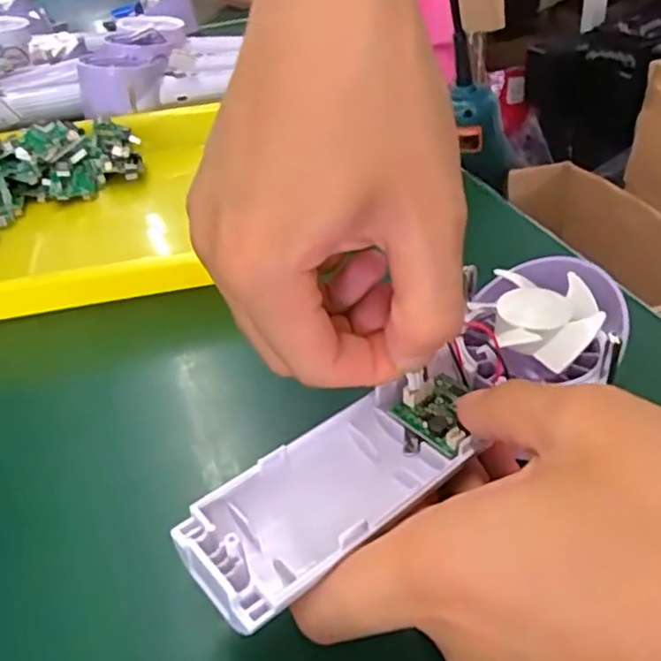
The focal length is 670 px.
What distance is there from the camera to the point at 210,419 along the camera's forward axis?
280 mm

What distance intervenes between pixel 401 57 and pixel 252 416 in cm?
15.1

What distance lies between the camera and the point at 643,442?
0.498 feet

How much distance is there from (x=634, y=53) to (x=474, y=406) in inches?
50.45

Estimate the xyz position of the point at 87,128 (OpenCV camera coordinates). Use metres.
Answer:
(-0.186, -0.155, 0.513)

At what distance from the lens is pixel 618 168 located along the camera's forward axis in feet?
4.40

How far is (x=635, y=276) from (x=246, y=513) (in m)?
0.83

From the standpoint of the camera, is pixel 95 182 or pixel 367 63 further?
pixel 95 182

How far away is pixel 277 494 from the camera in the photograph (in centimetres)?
21.0

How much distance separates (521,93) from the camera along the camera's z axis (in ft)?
5.41

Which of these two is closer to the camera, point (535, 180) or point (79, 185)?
point (79, 185)

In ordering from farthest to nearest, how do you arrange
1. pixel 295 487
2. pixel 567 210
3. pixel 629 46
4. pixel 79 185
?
pixel 629 46 → pixel 567 210 → pixel 79 185 → pixel 295 487

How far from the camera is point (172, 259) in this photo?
333 mm

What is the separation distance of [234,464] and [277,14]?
0.517 feet

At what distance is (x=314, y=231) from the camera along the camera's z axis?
18.2 centimetres

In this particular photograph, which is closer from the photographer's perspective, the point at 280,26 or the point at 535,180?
the point at 280,26

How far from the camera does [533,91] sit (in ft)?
5.08

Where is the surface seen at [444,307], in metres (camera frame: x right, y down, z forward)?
(0.033, -0.007, 0.194)

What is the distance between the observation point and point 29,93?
57.6 cm

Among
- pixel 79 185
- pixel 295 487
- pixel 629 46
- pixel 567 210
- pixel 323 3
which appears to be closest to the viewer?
pixel 323 3

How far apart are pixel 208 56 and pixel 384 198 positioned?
0.49 meters

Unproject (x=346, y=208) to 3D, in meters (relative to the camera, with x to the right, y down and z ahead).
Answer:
(0.004, -0.033, 0.181)

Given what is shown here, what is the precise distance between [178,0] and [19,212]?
0.48m
